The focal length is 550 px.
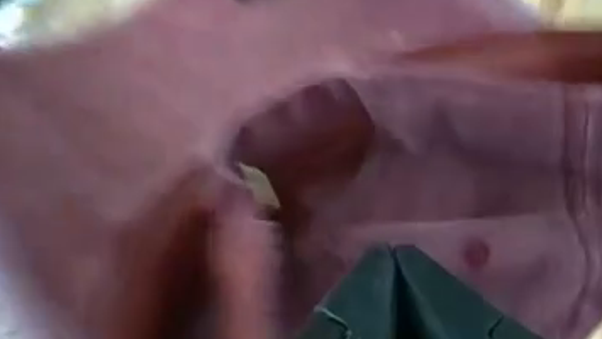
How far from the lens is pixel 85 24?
1.220ft

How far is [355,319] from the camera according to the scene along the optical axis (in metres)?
0.07

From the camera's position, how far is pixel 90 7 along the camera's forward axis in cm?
37.4

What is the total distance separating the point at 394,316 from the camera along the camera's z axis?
0.08 meters

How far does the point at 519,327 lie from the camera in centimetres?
6.9

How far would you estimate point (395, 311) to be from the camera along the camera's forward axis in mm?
84

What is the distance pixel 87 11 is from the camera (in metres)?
0.38
